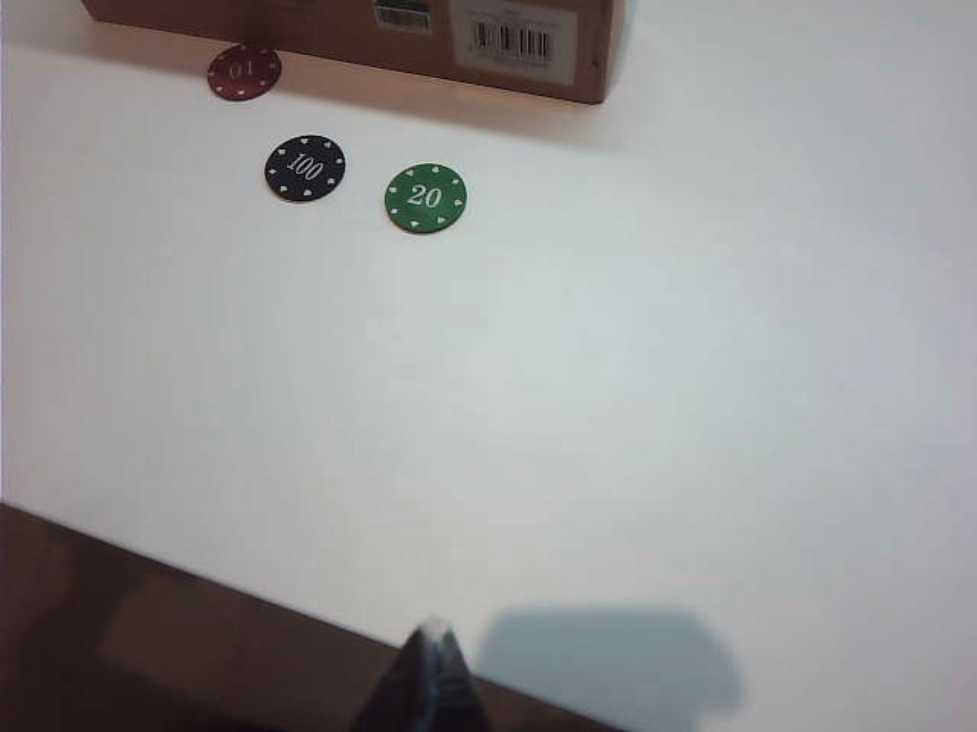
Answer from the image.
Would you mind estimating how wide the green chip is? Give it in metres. ~0.038 m
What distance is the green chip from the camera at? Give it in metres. ~0.325 m
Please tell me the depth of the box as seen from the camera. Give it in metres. ~0.324 m
